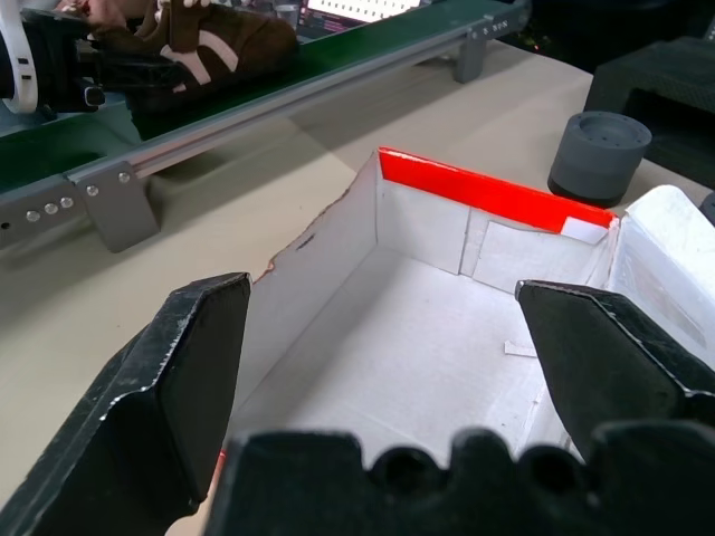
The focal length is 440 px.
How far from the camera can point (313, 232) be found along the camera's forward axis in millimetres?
269

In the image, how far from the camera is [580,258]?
10.07 inches

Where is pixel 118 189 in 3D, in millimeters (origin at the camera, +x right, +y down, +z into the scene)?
(-182, -62, 343)

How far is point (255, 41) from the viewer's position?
403mm

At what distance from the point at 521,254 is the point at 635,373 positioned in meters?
0.22

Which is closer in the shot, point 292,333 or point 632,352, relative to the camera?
point 632,352

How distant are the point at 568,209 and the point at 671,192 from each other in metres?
0.05

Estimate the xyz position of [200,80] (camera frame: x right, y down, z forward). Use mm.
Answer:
(-132, -165, 385)

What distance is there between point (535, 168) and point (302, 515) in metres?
0.45

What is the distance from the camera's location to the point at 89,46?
1.049 ft

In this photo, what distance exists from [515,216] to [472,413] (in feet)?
0.39

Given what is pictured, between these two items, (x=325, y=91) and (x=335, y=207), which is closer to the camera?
(x=335, y=207)

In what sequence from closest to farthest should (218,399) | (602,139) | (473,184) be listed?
1. (218,399)
2. (473,184)
3. (602,139)

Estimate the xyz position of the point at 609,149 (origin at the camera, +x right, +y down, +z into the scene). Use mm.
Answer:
(204, -94, 345)

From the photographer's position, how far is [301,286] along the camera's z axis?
27.7cm

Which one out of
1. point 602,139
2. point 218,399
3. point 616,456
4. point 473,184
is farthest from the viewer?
point 602,139

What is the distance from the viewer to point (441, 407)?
25.3 cm

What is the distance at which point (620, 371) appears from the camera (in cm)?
6.9

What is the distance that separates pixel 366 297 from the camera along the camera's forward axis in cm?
31.2

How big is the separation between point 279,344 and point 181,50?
0.863 feet

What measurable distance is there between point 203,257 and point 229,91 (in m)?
0.17

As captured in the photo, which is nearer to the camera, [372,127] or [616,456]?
[616,456]

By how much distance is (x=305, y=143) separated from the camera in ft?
1.59
